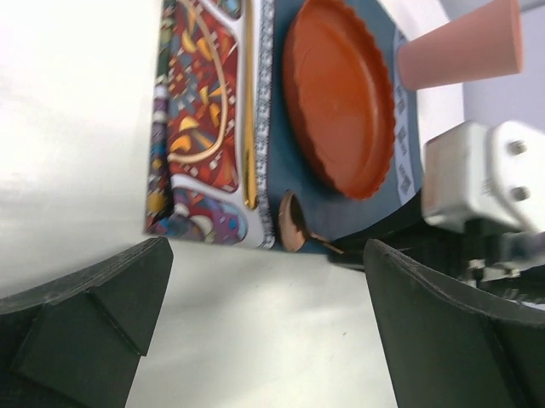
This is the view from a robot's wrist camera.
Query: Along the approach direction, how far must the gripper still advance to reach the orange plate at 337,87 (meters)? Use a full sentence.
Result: Looking down the gripper's axis, the fingertips are behind the orange plate at 337,87 by 0.199 meters.
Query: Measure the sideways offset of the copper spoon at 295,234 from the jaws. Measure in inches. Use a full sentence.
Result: Taken left-right from the claw, the copper spoon at 295,234 is located 0.7 inches right.
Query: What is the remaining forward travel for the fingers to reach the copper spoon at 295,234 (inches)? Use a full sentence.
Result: The axial distance from the jaws to the copper spoon at 295,234 is 1.8 inches.
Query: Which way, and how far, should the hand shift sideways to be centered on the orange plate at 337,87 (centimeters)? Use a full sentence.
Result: The lateral shift required before the jaws line up with the orange plate at 337,87 is 5.9 centimeters right.
